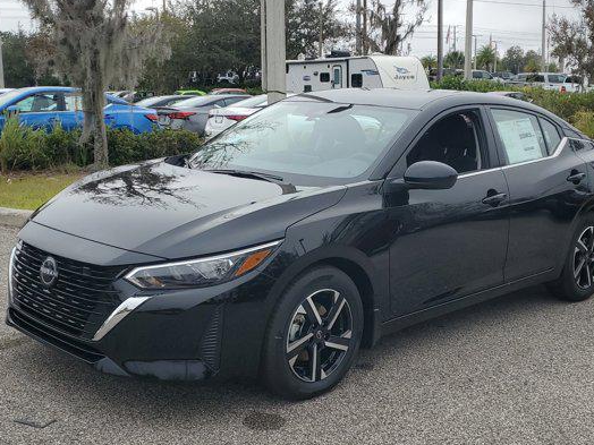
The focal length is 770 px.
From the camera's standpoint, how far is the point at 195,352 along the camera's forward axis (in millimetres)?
3582

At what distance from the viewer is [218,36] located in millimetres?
50894

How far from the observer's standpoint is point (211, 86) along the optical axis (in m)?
53.2

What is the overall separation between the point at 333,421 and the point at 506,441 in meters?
0.82

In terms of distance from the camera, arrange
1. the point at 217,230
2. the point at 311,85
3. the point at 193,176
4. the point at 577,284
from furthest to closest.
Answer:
the point at 311,85 → the point at 577,284 → the point at 193,176 → the point at 217,230

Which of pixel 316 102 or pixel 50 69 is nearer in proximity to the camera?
pixel 316 102

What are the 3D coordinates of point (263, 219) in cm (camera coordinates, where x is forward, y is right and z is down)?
(382, -17, -2)

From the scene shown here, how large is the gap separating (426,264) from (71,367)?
2.11 metres

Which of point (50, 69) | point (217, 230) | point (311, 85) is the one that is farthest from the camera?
point (311, 85)

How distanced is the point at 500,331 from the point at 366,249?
160 centimetres

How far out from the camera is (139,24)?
12915mm

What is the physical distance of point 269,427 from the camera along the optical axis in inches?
146

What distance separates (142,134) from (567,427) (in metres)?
10.5

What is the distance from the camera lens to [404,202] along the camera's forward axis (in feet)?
14.5

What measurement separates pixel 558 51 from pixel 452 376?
27.1 m

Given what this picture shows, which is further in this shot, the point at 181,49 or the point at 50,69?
the point at 181,49

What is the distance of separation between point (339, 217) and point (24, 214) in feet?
17.5

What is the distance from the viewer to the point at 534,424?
3.80 m

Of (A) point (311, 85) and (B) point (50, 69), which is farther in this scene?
(A) point (311, 85)

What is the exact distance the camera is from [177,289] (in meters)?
3.56

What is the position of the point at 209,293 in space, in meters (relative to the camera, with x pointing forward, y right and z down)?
(3.56, -0.41, 0.33)

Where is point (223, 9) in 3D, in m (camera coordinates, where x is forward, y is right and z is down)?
(51.80, -4.95, -14.43)

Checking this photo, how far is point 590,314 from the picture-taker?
5661 mm
